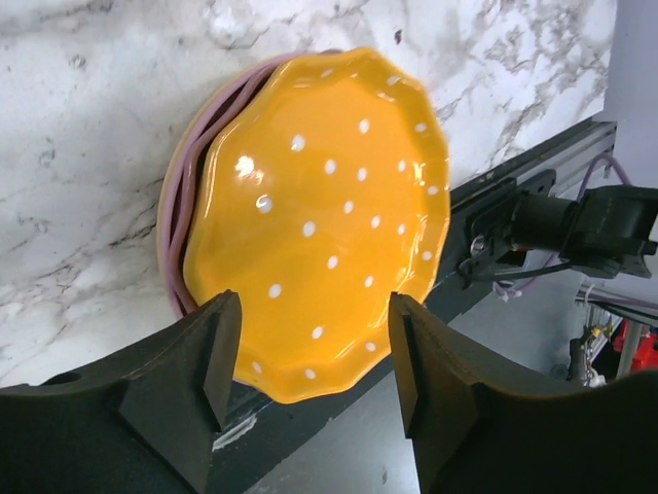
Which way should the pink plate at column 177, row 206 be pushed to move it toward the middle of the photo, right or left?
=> Right
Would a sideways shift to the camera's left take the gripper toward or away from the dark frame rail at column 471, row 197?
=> Away from
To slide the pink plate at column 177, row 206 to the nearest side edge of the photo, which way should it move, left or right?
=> Left
